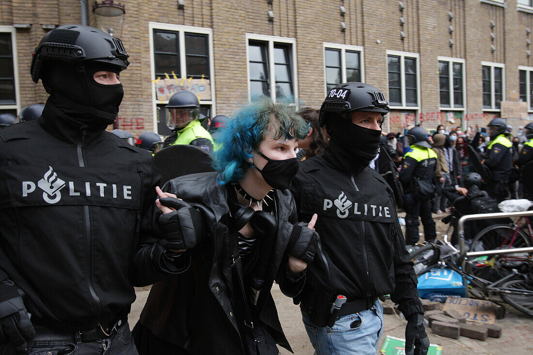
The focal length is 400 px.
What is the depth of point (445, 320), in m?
4.203
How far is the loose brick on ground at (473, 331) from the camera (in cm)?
402.7
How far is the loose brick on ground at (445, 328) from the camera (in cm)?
405.5
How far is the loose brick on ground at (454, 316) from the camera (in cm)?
432.4
